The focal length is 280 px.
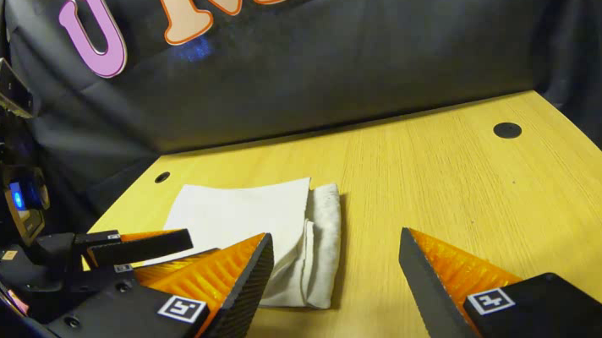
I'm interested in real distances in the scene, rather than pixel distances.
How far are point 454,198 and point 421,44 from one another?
1.070 feet

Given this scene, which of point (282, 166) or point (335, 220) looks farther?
point (282, 166)

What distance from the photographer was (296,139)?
65.2 cm

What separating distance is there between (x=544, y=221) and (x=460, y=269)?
0.899 ft

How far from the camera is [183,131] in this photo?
693mm

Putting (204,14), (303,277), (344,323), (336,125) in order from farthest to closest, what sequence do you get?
(336,125), (204,14), (303,277), (344,323)

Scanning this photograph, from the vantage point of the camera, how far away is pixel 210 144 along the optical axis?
2.385ft

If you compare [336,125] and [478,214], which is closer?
[478,214]

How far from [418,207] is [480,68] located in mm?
359

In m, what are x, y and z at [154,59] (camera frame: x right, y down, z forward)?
(-0.355, -0.270, 0.525)

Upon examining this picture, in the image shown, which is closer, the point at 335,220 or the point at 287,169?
the point at 335,220

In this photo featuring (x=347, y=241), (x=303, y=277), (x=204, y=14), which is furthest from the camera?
(x=204, y=14)

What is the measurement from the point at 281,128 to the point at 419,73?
0.348 meters

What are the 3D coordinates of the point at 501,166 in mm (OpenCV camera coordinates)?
(314, 10, 347)

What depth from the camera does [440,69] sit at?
1.492 ft

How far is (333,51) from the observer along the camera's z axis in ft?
1.549

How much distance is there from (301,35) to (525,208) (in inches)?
19.83

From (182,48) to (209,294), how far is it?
0.577m

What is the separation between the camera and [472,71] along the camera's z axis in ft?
1.450

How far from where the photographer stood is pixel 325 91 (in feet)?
1.777

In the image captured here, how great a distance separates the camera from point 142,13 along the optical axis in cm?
43.4

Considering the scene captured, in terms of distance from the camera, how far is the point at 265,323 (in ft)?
0.951

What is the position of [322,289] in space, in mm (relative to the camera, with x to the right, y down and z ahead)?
(21, 163, 292)
